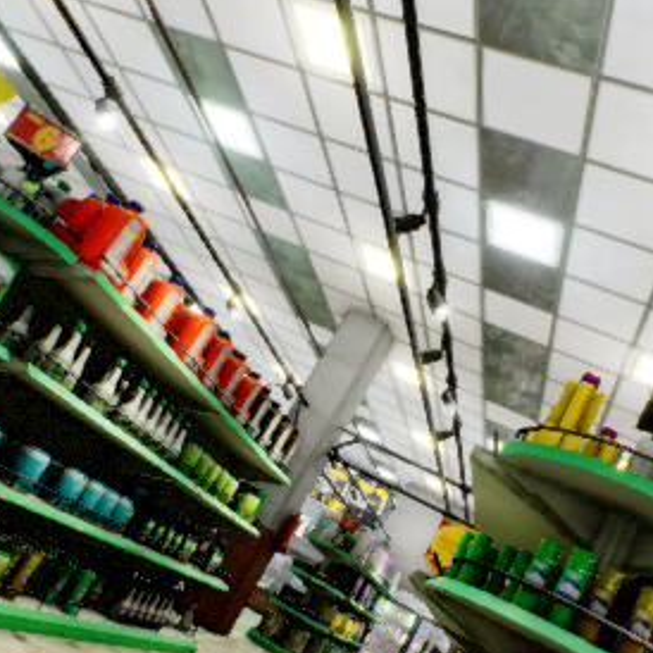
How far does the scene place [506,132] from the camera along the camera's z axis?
6375 mm

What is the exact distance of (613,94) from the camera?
5.44m

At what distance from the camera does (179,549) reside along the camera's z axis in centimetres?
633

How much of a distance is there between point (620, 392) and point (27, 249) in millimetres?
7445

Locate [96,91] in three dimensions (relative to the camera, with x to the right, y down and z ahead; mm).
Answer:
(-2806, -2825, 9816)

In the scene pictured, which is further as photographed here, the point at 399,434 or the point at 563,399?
the point at 399,434

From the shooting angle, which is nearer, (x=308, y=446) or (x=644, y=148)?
(x=644, y=148)

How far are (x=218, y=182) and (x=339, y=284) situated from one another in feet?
7.22

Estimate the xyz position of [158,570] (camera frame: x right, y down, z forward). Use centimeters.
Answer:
(-161, 238, 720)

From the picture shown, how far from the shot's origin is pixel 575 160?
6213 mm

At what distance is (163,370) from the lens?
539 cm

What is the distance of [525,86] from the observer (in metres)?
5.84

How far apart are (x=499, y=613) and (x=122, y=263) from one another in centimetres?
280

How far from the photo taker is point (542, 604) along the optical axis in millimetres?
2990

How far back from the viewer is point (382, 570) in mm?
13889

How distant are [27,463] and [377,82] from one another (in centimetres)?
431

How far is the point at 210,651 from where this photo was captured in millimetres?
8160

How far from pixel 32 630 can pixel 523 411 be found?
8.40 meters

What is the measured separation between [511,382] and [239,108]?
5.31m

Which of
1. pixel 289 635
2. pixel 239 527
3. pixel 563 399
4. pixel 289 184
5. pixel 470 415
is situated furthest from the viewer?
pixel 470 415

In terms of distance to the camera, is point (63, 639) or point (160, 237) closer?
point (63, 639)

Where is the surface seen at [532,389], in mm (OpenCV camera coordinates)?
(2918, 930, 10605)

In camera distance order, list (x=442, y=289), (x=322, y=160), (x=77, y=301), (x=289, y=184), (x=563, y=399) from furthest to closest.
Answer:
(x=289, y=184), (x=322, y=160), (x=442, y=289), (x=77, y=301), (x=563, y=399)
